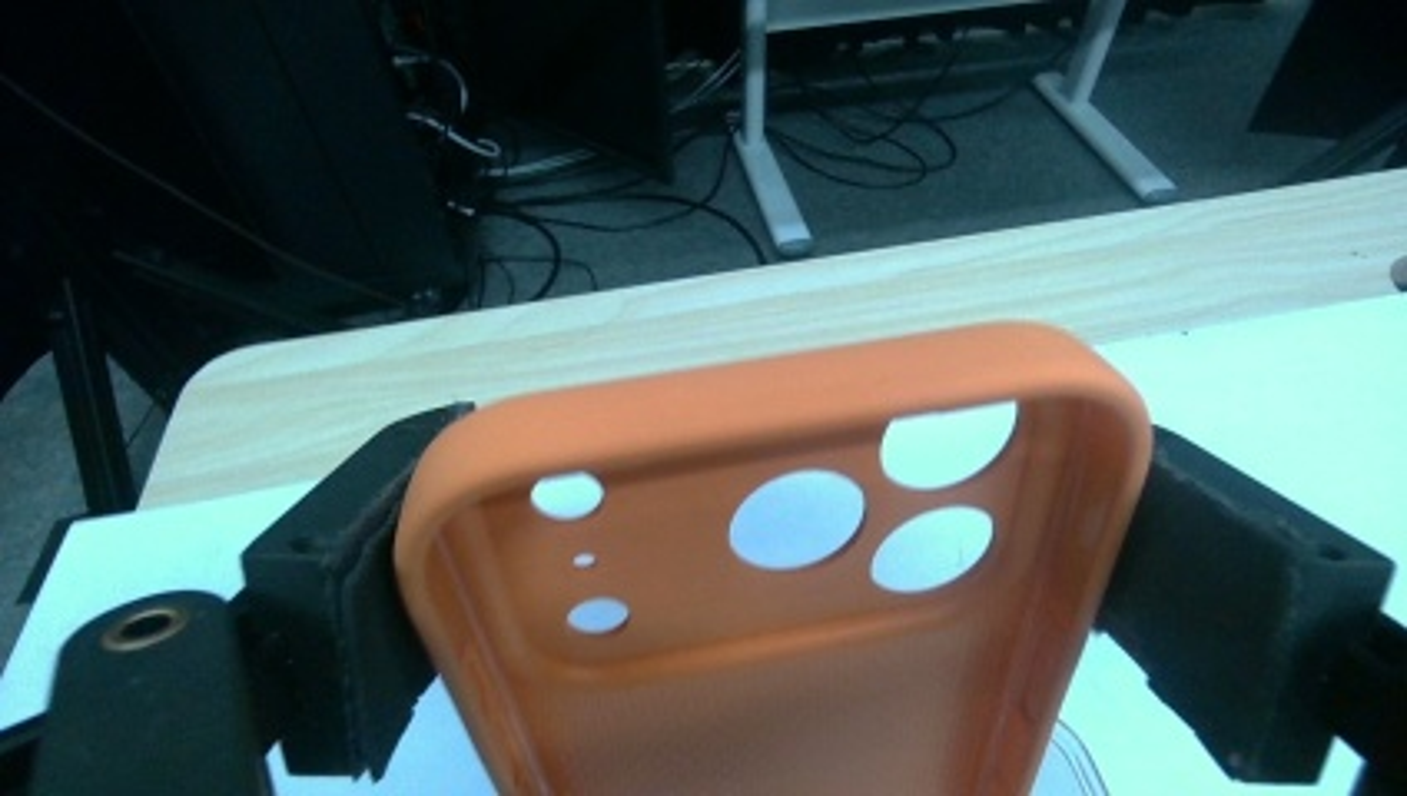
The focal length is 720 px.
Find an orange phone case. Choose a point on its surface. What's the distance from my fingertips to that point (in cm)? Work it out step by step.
Where the fingertips would meet: pixel (764, 446), depth: about 11.4 cm
Orange phone case: pixel (711, 628), depth: about 8.6 cm
Ahead = object depth - fingertip depth = 8.6 - 11.4 = -2.8 cm
Right of the fingertips: about -0.9 cm
Down from the fingertips: about 2.0 cm
Straight-line distance = sqrt(ahead^2 + right^2 + down^2) = sqrt((-2.8)^2 + (-0.9)^2 + 2.0^2) = 3.6 cm
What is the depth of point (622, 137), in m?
1.304
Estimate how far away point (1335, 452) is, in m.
0.237
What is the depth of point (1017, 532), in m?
0.083
